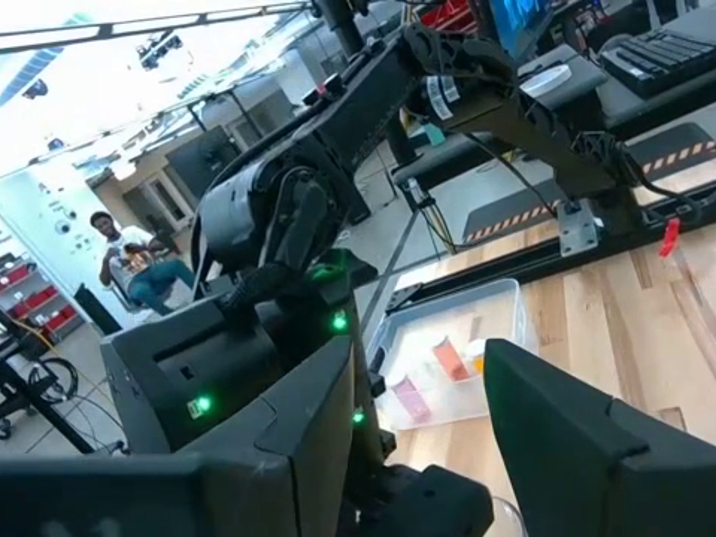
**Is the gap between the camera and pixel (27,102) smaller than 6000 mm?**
yes

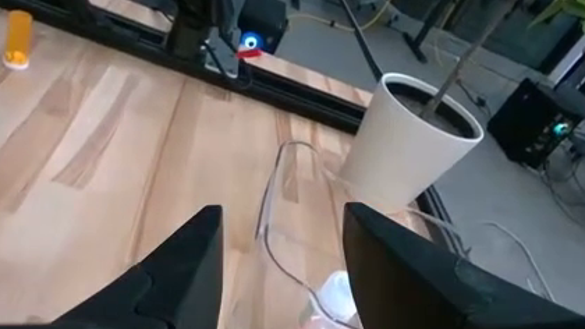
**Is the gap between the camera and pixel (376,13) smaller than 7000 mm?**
yes

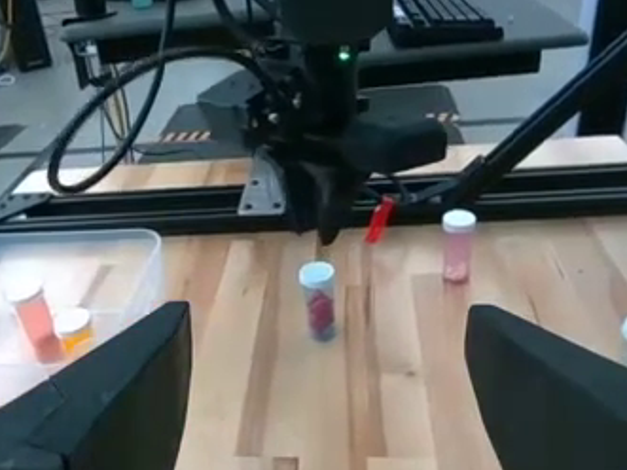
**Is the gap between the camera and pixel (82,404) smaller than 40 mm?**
no

